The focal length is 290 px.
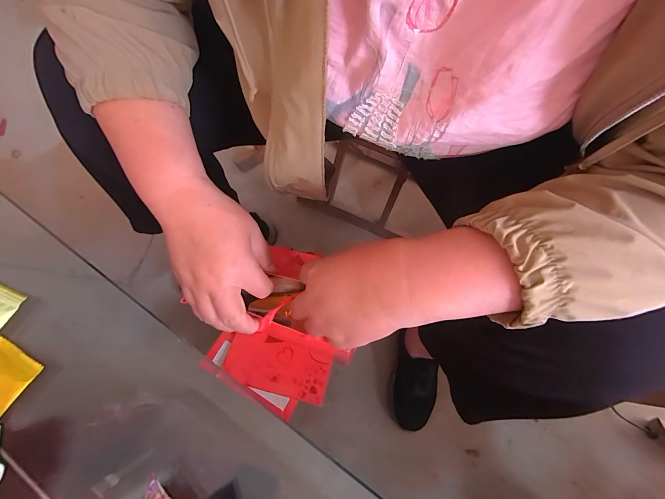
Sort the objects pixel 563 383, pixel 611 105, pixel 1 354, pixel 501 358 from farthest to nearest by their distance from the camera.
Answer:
pixel 501 358, pixel 563 383, pixel 1 354, pixel 611 105

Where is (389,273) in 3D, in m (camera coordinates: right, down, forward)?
(0.042, 0.017, 0.215)

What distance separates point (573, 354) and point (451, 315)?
0.739 feet

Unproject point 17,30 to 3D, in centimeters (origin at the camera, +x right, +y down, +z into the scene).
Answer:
(-112.3, -77.9, 104.3)

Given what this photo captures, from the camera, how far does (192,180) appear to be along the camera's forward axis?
0.878 ft

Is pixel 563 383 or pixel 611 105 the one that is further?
pixel 563 383

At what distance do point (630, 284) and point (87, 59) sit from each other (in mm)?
430

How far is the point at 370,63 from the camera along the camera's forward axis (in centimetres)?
21.4

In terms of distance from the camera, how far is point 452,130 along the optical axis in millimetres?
219

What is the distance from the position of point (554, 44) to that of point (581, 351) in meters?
0.309

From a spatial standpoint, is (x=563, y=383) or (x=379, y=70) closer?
(x=379, y=70)

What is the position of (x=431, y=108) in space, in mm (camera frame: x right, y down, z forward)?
(74, -105, 220)

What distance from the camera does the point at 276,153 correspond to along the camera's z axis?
0.947 ft

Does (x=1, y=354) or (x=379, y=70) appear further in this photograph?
(x=1, y=354)

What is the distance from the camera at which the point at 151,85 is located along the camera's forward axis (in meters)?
0.260

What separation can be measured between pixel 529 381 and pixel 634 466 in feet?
1.767

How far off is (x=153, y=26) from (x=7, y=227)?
665mm

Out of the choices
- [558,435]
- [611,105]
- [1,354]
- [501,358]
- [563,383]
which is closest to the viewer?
[611,105]

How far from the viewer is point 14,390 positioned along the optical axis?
0.222 m

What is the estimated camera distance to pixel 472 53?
0.598 feet

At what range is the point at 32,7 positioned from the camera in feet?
3.508

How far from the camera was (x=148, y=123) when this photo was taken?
256 mm

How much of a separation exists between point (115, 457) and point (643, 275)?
2.115 feet
